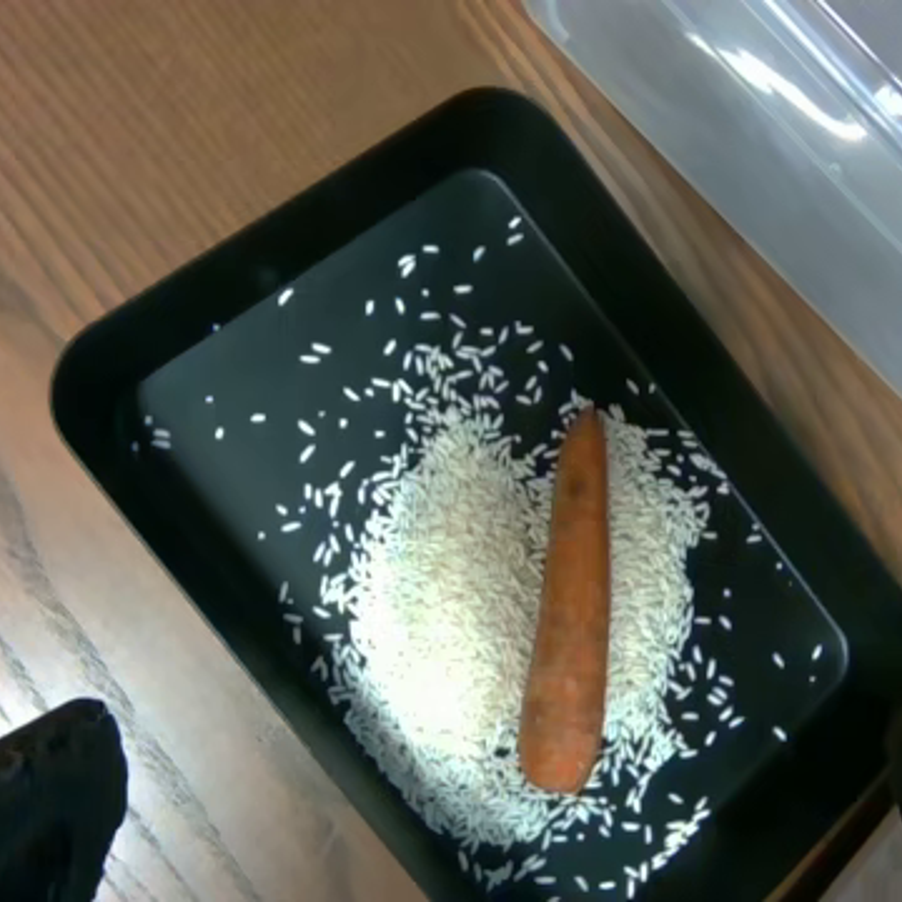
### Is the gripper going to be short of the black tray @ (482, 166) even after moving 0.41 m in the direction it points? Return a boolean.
False

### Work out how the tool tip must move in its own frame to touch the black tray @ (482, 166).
0.008 m left, 0.034 m up and 0.250 m forward

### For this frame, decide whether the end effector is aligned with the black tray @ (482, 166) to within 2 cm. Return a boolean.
False

